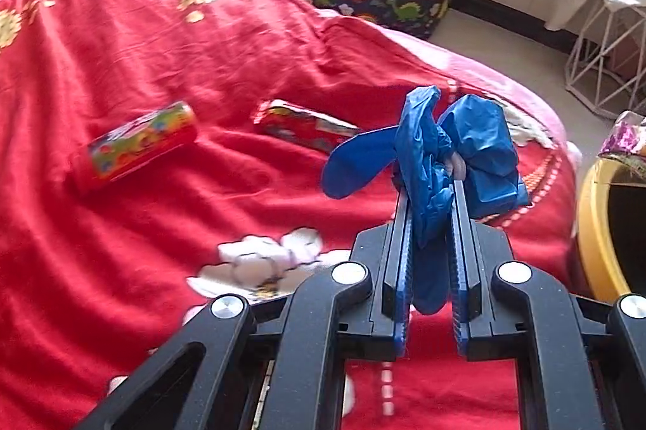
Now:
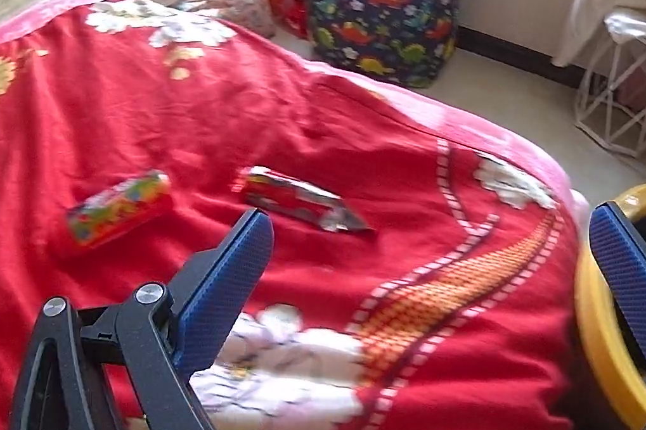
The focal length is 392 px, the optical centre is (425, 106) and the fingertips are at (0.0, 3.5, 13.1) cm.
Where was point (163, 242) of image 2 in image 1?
[184, 173]
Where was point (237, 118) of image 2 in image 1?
[255, 56]
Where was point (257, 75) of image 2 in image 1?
[272, 17]
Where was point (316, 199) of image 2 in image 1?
[335, 129]
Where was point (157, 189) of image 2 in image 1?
[182, 119]
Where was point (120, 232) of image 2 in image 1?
[142, 162]
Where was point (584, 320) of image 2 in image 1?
[585, 248]
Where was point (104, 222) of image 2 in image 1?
[127, 153]
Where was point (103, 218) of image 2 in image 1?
[126, 149]
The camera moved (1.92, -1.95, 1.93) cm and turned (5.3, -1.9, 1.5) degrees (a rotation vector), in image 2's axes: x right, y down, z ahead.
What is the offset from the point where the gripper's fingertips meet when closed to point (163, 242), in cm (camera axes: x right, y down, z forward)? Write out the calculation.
Match in image 1: (184, 173)
Lens distortion: too large to triangulate
Depth by eye ≈ 19.5 cm
Right of the camera ≈ -16.5 cm
Down from the camera ≈ 8.6 cm
Offset = (right, down, depth) − fingertips = (-16.5, 8.6, 19.5) − (0.0, 3.5, 13.1) = (-16.5, 5.1, 6.4) cm
Between the fingers? no
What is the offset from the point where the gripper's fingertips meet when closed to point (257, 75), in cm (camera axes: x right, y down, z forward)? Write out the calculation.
Match in image 1: (272, 17)
Lens distortion: large, but it has little effect on this depth
Corrected for the turn = (272, 17) rotated by (-5.3, 1.9, -1.5) degrees = (287, 59)
Disparity in x = 287 − 257 = 30 px
Pixels from centre = 287 − 425 = -138 px
Depth = (focal length × move right − pixels from centre × move ahead) / disparity = (392 × 1.92 − (-138) × 1.93) / 30 = (752.64 − (-266.34)) / 30 = 1018.98 / 30 = 34.0 cm
Right of the camera ≈ -15.7 cm
Down from the camera ≈ -3.0 cm
Offset = (right, down, depth) − fingertips = (-15.7, -3.0, 34.0) − (0.0, 3.5, 13.1) = (-15.7, -6.5, 20.9) cm
Between the fingers? no
